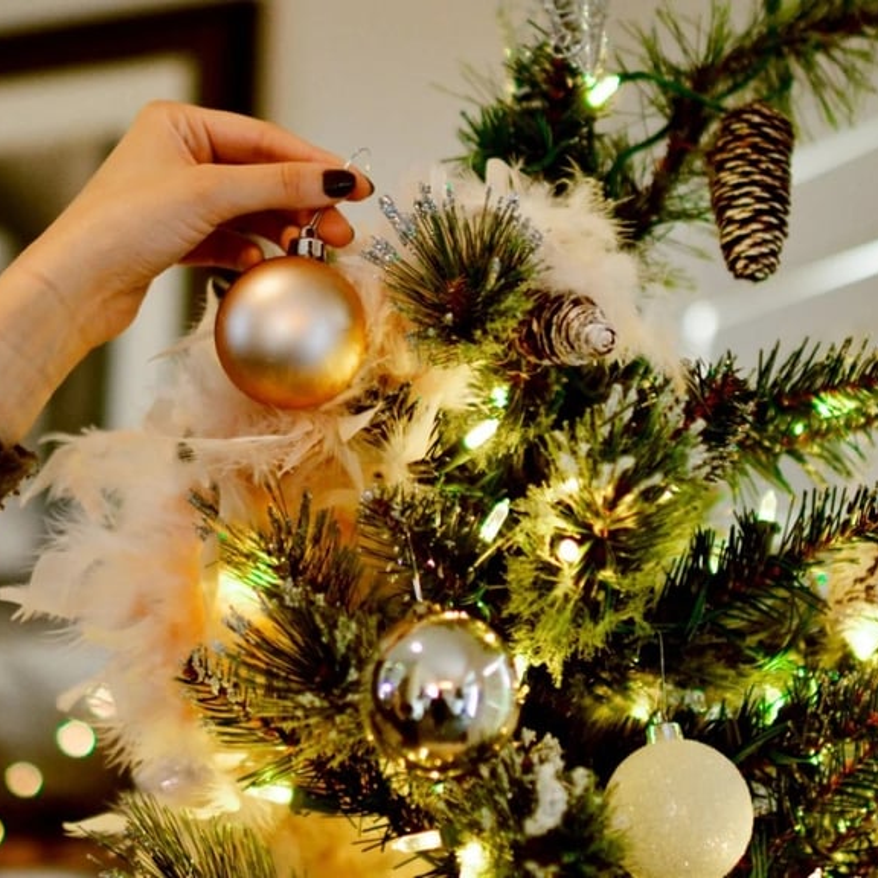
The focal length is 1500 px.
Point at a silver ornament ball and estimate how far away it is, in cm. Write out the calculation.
Location: (442, 692)
Endpoints: (407, 764), (477, 621)
Size in pixels = sqrt((477 - 407)**2 + (764 - 621)**2) = 159 px
Physical size ~ 5.6 cm
Depth = focal length * physical size / size in pixels = 1500 * 5.6 / 159 = 52.8 cm
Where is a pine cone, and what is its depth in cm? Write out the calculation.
Location: (752, 188)
Endpoints: (750, 279), (753, 104)
Size in pixels = sqrt((753 - 750)**2 + (279 - 104)**2) = 175 px
Physical size ~ 8.0 cm
Depth = focal length * physical size / size in pixels = 1500 * 8.0 / 175 = 68.6 cm
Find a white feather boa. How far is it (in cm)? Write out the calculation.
Location: (244, 458)
Endpoints: (101, 659), (593, 189)
Size in pixels = sqrt((593 - 101)**2 + (659 - 189)**2) = 680 px
Physical size ~ 30.1 cm
Depth = focal length * physical size / size in pixels = 1500 * 30.1 / 680 = 66.4 cm
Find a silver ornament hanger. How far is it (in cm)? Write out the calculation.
Location: (313, 227)
Endpoints: (301, 255), (368, 147)
Size in pixels = sqrt((368 - 301)**2 + (255 - 147)**2) = 127 px
Physical size ~ 5.5 cm
Depth = focal length * physical size / size in pixels = 1500 * 5.5 / 127 = 65.0 cm
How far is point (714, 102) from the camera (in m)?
0.712
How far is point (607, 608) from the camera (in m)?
0.590
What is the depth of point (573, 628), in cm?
59.1
